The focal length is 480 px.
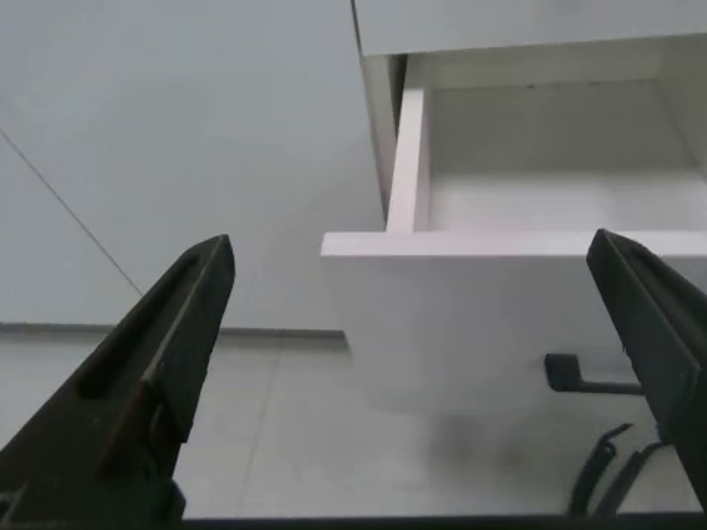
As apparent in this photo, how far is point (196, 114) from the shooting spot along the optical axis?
0.452 m

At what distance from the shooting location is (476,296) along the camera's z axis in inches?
10.39

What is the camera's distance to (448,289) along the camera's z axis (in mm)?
262

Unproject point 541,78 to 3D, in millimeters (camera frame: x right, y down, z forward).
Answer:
(233, -233, 593)

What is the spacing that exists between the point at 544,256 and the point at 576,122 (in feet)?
1.262

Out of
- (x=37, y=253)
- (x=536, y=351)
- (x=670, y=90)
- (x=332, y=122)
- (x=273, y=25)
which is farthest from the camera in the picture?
(x=37, y=253)

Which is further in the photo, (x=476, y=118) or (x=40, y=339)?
(x=40, y=339)

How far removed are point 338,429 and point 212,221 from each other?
36.3 cm

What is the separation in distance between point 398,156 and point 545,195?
21.8 cm

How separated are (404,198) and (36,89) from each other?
0.369 m

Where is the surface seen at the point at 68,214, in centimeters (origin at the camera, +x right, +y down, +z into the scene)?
(-33.7, -6.0, 58.6)

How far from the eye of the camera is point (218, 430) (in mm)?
752

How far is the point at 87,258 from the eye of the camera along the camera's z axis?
2.134ft

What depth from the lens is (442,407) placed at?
0.381 meters

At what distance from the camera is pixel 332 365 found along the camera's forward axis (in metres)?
0.788

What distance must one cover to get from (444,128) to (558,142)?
131 millimetres

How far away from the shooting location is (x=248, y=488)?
69.3 cm

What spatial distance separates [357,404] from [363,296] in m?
0.512

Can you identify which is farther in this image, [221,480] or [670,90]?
[221,480]

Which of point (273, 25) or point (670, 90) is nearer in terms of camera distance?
point (273, 25)

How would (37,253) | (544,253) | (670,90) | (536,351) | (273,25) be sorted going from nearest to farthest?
(544,253) < (536,351) < (273,25) < (670,90) < (37,253)

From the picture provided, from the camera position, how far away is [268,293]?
661 mm

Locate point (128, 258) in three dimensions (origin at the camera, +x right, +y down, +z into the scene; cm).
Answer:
(-29.1, -0.9, 63.9)
